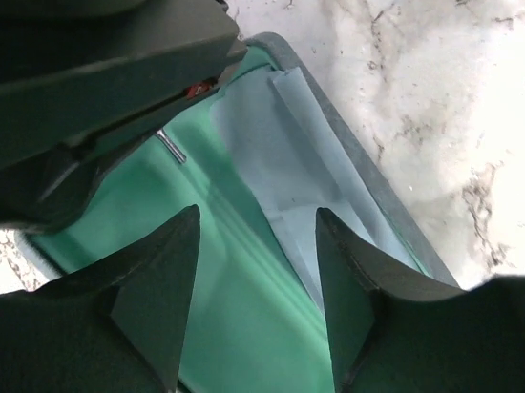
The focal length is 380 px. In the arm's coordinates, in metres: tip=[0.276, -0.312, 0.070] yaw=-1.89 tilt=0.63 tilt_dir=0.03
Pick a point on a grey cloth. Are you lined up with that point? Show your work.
Grey cloth: pixel (295, 166)
Going straight down, the gripper lands at: (283, 180)
Error right in the picture: about 0.007 m
Error up in the picture: about 0.009 m
Picture right, in the arm's axes = (cos(yaw), sin(yaw)) = (cos(-1.89), sin(-1.89)) = (-0.314, -0.949)
Picture up, in the arm's axes = (-sin(yaw), cos(yaw)) = (0.949, -0.314)
Move = error right * picture right + error up * picture up = 0.007 * (-0.314, -0.949) + 0.009 * (0.949, -0.314) = (0.006, -0.009) m
Target = tip + move = (0.276, -0.312) + (0.006, -0.009) = (0.282, -0.321) m
Distance to move = sqrt(0.006^2 + (-0.009)^2) = 0.011 m
Lined up (within 0.02 m)? 0.011 < 0.02, so yes
